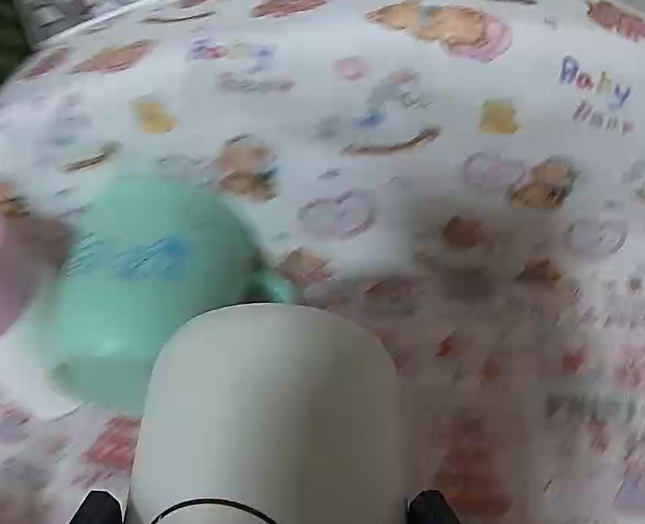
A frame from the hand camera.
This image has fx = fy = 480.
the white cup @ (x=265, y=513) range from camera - 7.6 cm
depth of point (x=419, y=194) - 22.5 cm
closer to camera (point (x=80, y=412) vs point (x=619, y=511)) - point (x=619, y=511)
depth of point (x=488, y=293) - 23.0 cm
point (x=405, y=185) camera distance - 22.1 cm
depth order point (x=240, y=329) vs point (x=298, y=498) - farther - point (x=240, y=329)
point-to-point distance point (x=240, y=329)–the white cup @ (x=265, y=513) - 4.3 cm
